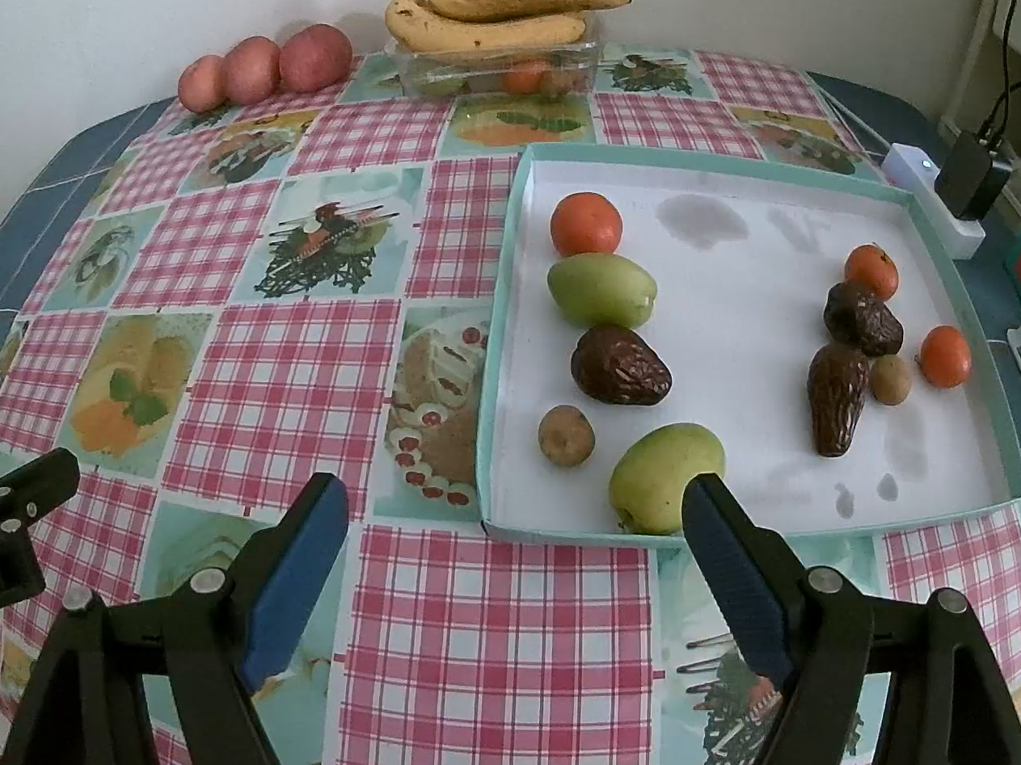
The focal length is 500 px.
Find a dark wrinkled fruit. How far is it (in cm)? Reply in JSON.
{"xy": [620, 368], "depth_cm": 20.7}
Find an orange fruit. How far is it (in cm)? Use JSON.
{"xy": [585, 225], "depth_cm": 24.7}
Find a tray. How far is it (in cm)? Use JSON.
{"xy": [749, 181], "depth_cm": 29.0}
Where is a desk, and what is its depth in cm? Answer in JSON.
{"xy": [499, 641], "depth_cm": 17.1}
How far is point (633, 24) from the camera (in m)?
0.444
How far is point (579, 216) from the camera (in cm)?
24.9
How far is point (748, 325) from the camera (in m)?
0.244
